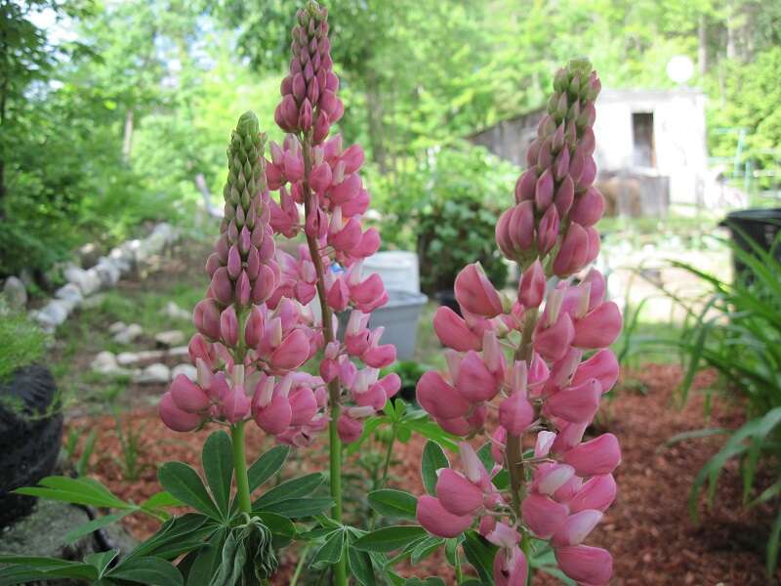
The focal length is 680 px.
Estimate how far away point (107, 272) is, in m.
5.326
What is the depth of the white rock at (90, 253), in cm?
567.6
